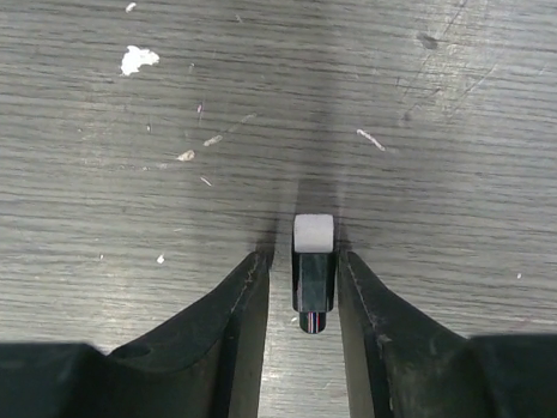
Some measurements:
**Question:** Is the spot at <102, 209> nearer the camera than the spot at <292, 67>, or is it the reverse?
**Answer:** spot at <292, 67>

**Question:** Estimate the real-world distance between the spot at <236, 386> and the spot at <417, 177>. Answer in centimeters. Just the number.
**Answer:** 8.0

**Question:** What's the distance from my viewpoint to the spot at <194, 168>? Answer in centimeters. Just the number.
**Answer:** 13.6

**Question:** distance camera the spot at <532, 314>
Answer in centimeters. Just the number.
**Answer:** 15.7

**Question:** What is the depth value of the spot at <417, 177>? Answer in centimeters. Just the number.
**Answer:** 13.4

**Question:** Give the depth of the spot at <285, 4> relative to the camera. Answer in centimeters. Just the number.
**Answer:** 11.3

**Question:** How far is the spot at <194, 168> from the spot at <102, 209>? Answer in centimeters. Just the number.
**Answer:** 3.3

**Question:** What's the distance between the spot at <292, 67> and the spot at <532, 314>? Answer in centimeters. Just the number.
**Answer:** 11.7

